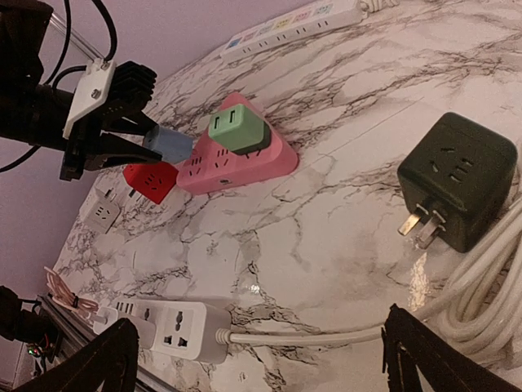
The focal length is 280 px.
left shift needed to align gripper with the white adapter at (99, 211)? Yes
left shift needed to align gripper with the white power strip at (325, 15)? No
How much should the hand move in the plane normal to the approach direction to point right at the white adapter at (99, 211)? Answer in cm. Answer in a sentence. To line the gripper up with the white adapter at (99, 211) in its own frame, it should move 27.2 centimetres to the left and 13.4 centimetres down.
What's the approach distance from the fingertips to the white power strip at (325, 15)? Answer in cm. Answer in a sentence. Along where the gripper points, the separation between its tips and the white power strip at (325, 15) is 39.4 centimetres.
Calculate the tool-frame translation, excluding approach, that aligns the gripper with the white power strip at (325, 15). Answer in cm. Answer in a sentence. The in-plane displacement from the gripper axis to the white power strip at (325, 15) amounts to 11.1 centimetres to the right and 17.6 centimetres up.
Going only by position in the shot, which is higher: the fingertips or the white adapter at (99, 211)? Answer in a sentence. In the shot, the white adapter at (99, 211) appears higher than the fingertips.
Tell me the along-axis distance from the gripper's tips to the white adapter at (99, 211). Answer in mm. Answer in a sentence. Only counting the approach direction, the white adapter at (99, 211) is forward of the fingertip plane by 324 millimetres.
